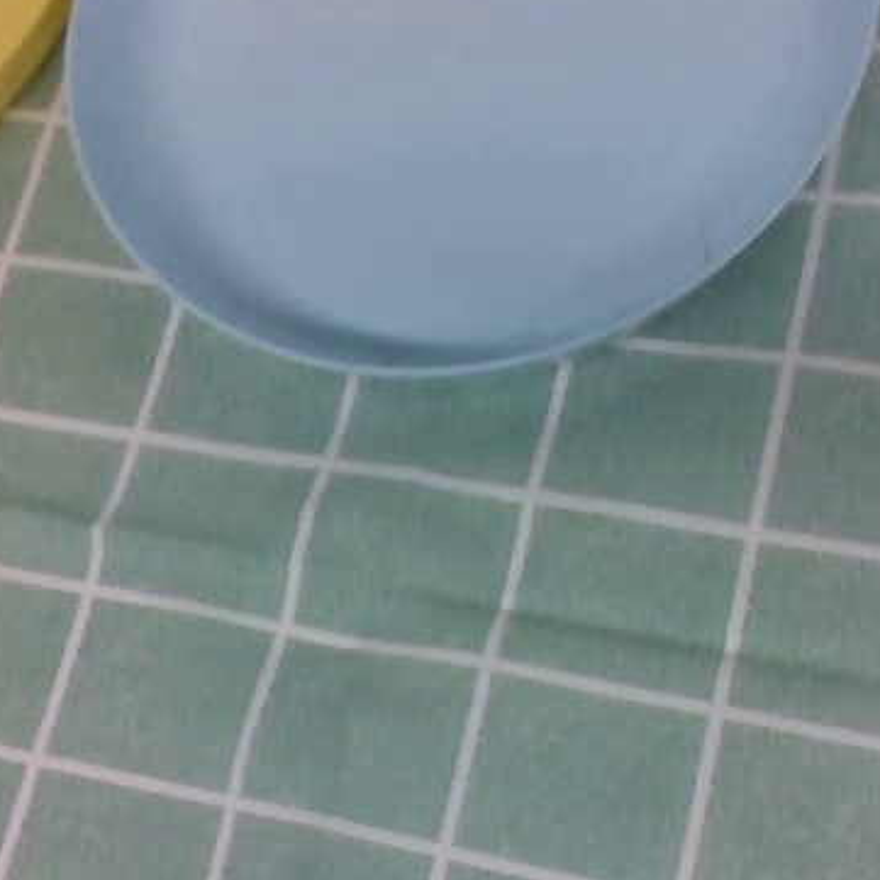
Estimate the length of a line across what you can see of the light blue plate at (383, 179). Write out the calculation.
Actual span ~ 16.8 cm
Edge pixels: (88, 180), (803, 180)
Span in pixels = 803 - 88 = 715 px
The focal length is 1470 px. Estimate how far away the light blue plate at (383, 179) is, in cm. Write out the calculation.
Distance from the camera = focal length * actual span / span in pixels = 1470 * 16.8 / 715 = 34.5 cm
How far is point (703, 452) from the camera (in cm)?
32.4
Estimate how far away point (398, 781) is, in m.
0.318
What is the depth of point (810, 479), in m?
0.318
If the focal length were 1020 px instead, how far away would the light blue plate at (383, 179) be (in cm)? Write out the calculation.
Distance from the camera = focal length * actual span / span in pixels = 1020 * 16.8 / 715 = 24.0 cm
